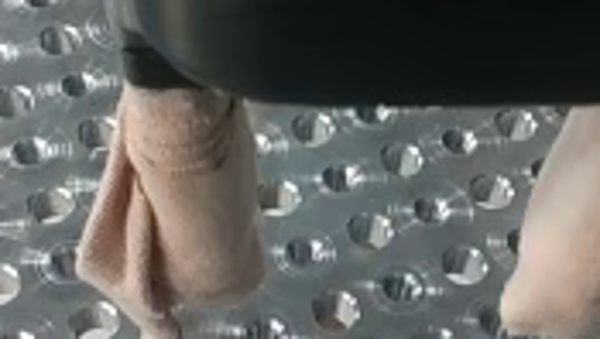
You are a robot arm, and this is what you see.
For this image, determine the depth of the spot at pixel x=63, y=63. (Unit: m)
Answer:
It's roughly 0.230 m from the lens.
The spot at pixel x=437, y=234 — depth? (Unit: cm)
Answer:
Looks like 20.9 cm.
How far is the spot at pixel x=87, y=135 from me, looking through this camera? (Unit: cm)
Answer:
It's 22.1 cm away.
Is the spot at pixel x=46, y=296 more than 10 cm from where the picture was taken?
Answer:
yes
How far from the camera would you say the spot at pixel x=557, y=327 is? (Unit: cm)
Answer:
The depth is 15.5 cm.
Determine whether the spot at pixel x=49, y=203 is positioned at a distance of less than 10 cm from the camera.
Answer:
no
